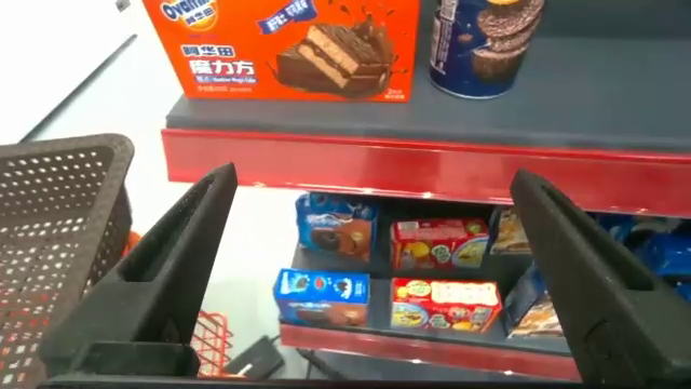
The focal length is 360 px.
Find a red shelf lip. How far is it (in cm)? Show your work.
Position in the image: (433, 168)
Edges: (425, 195), (428, 141)
Span in the image = √((428 - 425)² + (195 - 141)²) = 54 px
Real span ≈ 3.8 cm
Depth = focal length × real span / span in the image = 360 × 3.8 / 54 = 25.3 cm
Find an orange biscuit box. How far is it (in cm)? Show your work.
Position in the image: (287, 49)
Edges: (167, 51), (415, 51)
Span in the image = 415 - 167 = 248 px
Real span ≈ 16.9 cm
Depth = focal length × real span / span in the image = 360 × 16.9 / 248 = 24.5 cm
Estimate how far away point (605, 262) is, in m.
0.09
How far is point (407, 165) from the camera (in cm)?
23.8
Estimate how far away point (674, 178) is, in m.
0.22
